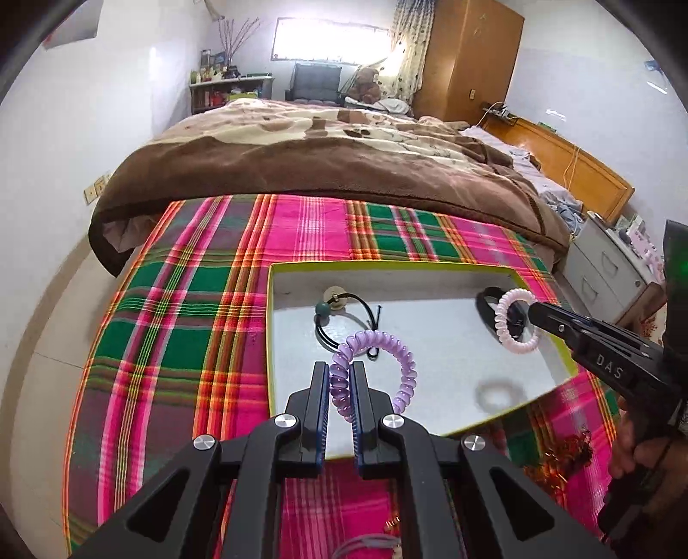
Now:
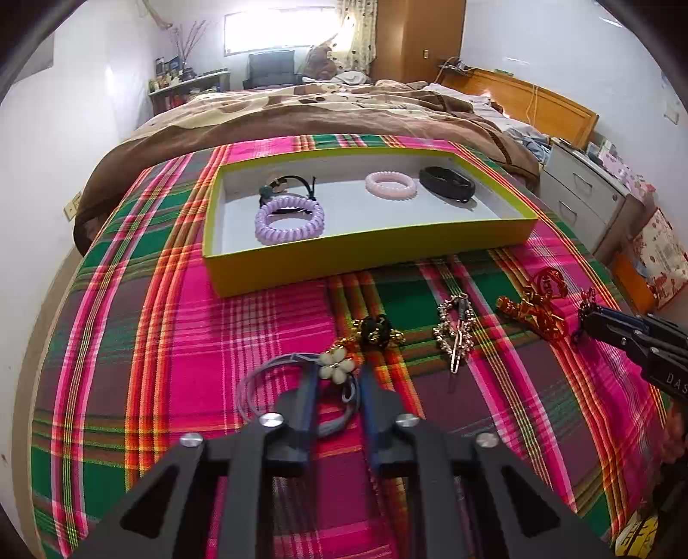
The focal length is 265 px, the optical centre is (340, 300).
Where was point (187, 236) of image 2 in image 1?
[231, 357]
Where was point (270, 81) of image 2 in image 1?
[313, 95]
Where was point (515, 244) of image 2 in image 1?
[549, 392]
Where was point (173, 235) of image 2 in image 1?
[213, 348]
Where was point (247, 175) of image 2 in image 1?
[300, 277]
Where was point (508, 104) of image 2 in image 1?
[547, 162]
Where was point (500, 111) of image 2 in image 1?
[538, 167]
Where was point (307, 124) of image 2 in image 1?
[352, 165]
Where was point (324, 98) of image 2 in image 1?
[369, 132]
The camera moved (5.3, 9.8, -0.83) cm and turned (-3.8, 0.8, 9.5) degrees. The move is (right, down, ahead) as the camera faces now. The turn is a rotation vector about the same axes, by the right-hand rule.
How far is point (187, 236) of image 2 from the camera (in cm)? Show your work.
In image 1: (231, 357)
Lens distortion: too large to triangulate
Depth by eye ≈ 19.5 cm
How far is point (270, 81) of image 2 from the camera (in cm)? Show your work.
In image 1: (313, 95)
Lens distortion: too large to triangulate
Depth by eye ≈ 180.2 cm
